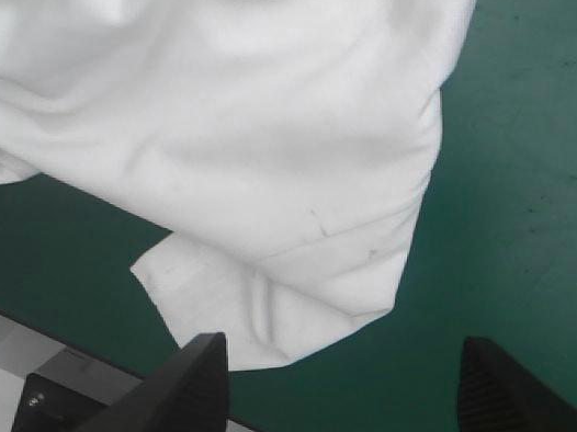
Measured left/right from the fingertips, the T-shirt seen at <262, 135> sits 3.0 cm to the left.
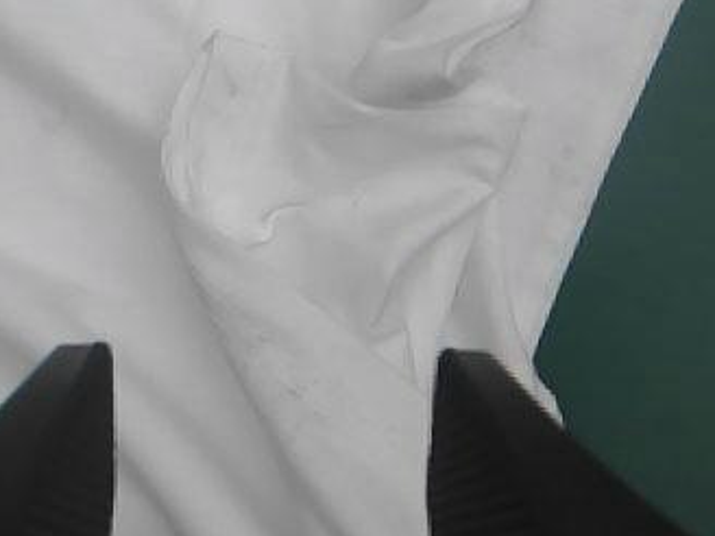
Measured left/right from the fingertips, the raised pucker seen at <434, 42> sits 4.4 cm to the right.
